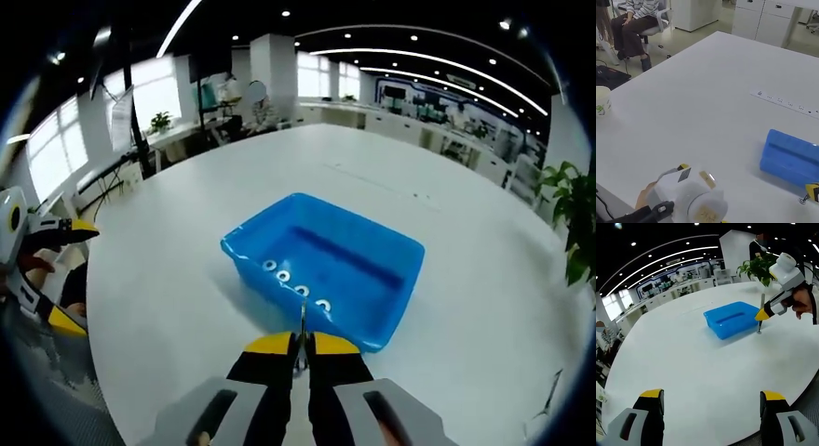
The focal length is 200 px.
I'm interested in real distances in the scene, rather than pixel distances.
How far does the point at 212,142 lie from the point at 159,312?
2326 millimetres

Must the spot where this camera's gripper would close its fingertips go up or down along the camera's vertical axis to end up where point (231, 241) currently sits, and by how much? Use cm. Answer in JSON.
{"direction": "up", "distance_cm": 5.8}

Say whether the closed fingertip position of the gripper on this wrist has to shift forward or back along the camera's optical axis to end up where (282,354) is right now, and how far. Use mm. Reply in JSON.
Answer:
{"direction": "back", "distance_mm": 48}

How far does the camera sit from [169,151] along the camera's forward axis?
218.0cm

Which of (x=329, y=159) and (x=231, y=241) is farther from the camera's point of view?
(x=329, y=159)

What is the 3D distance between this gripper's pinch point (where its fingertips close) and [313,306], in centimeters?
1.6

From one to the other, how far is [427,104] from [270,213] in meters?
5.67

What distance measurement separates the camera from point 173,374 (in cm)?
12.0

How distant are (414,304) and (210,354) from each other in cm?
20.7

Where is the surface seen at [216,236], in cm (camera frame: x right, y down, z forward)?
(-11.9, -0.4, 26.3)

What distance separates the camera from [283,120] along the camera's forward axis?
2.06 meters

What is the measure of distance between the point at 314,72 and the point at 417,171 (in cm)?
576.5

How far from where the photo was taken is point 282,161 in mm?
472

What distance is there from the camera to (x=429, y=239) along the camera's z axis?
0.25 meters

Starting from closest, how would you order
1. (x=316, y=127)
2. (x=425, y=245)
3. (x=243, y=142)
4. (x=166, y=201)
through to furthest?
(x=425, y=245), (x=166, y=201), (x=243, y=142), (x=316, y=127)

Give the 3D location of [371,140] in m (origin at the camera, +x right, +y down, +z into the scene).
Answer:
(0.294, -0.405, 0.698)

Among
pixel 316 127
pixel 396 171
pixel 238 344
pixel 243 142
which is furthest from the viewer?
pixel 316 127

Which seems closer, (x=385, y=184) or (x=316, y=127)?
(x=385, y=184)

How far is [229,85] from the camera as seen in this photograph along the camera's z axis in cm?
176.3

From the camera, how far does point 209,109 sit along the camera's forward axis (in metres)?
1.33

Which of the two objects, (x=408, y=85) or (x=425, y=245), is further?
(x=408, y=85)

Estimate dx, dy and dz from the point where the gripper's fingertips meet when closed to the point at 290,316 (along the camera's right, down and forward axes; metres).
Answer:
(-0.013, 0.012, 0.048)

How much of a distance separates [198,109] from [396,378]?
2.02 metres

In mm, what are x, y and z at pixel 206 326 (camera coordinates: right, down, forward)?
(-90, 86, 163)

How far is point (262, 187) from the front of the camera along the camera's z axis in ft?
1.21

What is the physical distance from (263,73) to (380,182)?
415.0cm

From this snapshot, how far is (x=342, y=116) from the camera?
2.94 metres
